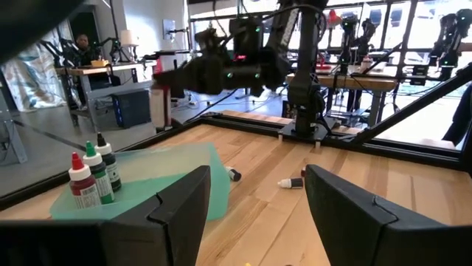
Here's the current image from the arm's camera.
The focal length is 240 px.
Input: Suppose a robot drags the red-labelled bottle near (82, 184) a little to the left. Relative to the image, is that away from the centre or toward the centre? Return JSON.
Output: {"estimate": "away from the centre"}
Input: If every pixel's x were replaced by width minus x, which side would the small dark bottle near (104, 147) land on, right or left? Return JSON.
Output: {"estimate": "right"}
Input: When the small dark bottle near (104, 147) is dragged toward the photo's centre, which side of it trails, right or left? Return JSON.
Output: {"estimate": "left"}
